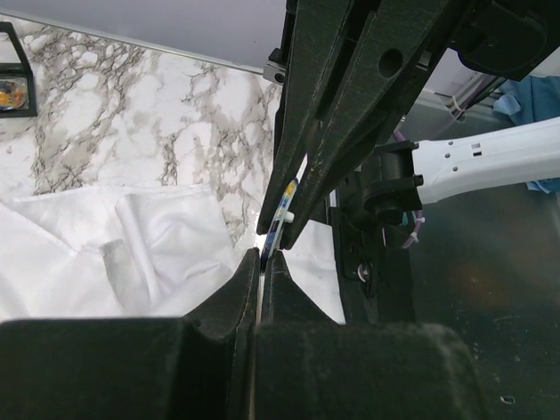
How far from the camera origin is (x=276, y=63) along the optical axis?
0.19 meters

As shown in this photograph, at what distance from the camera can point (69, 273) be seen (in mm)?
378

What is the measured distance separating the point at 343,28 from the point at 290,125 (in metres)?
0.04

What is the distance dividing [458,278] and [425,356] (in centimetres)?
58.8

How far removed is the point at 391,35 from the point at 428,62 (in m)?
0.04

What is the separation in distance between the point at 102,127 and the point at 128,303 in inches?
10.09

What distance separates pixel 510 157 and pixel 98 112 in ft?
1.67

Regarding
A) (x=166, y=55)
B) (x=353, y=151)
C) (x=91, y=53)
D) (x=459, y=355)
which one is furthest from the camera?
(x=166, y=55)

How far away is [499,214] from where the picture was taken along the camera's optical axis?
629 millimetres

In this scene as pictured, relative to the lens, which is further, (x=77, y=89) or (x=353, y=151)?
(x=77, y=89)

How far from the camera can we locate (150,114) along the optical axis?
0.50 metres

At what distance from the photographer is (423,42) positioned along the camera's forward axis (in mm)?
116

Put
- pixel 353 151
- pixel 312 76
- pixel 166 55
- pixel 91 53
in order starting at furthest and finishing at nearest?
pixel 166 55 > pixel 91 53 > pixel 353 151 > pixel 312 76

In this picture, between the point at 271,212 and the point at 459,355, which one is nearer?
the point at 459,355

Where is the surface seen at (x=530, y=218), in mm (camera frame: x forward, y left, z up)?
(648, -471, -16)

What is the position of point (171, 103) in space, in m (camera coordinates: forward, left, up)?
(0.521, 0.162, 0.159)

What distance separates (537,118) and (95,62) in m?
0.81

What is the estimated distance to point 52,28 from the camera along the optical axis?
20.13 inches

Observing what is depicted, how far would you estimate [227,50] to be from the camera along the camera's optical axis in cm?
60.4

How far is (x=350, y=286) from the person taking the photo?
484 millimetres

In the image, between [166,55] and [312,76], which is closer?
[312,76]

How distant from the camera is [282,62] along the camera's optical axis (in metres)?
0.18

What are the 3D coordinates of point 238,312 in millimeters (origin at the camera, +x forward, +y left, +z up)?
(82, 10, -24)
